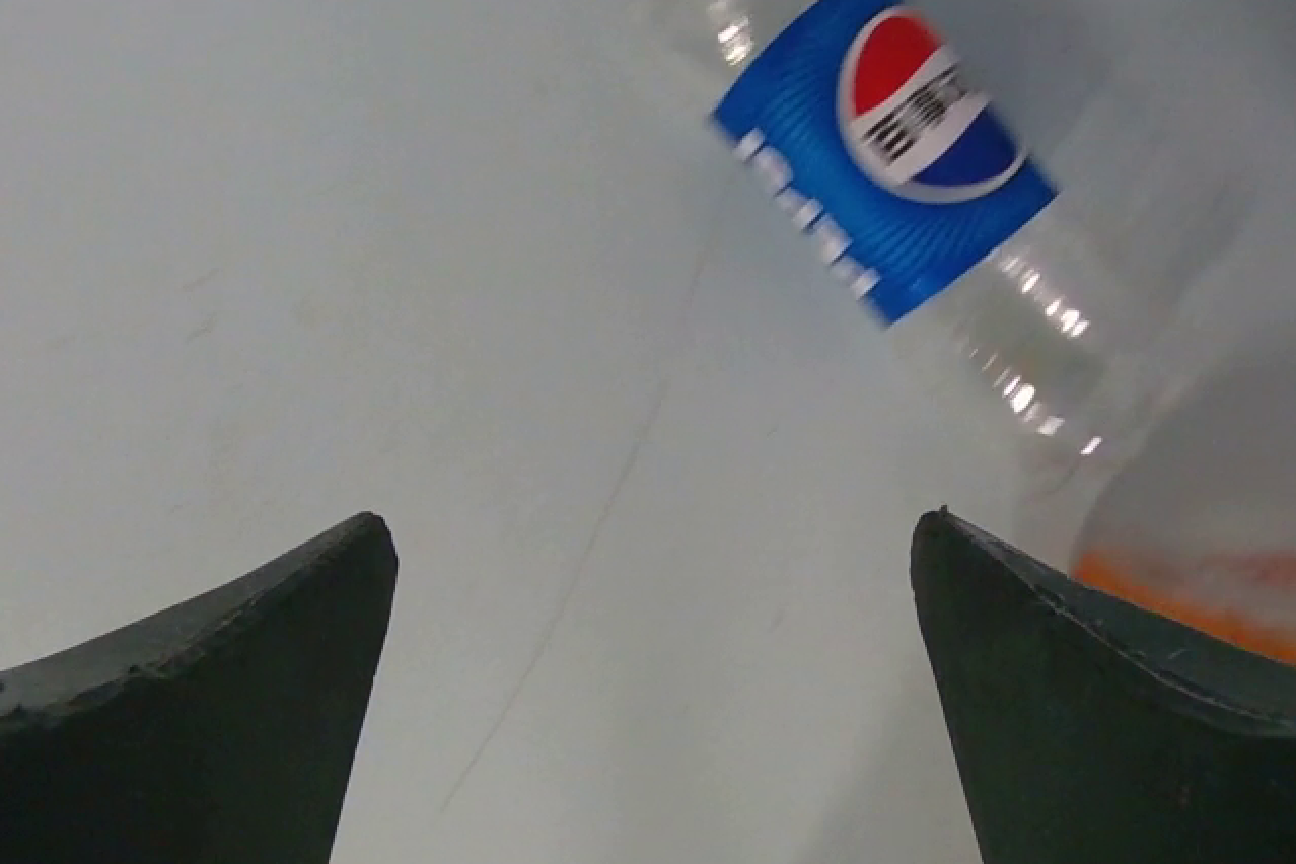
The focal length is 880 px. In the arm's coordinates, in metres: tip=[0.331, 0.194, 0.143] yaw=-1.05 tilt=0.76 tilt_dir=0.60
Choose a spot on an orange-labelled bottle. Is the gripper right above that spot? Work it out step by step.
Orange-labelled bottle: at (1286, 544)
Where the gripper would land: (688, 426)
Offset right in the image ≈ 0.192 m
Offset up in the image ≈ -0.039 m
Image right, in the arm's axes = (cos(yaw), sin(yaw)) = (cos(-1.05), sin(-1.05)) = (0.498, -0.867)
Image up, in the arm's axes = (-sin(yaw), cos(yaw)) = (0.867, 0.498)
Move = offset right × image right + offset up × image up = 0.192 × (0.498, -0.867) + (-0.039) × (0.867, 0.498) = (0.062, -0.186) m
New position = tip + move = (0.331, 0.194) + (0.062, -0.186) = (0.393, 0.008) m
Length of the move = √(0.062² + (-0.186)²) = 0.196 m
Lined up (within 0.02 m)? 0.196 ≥ 0.02, so no
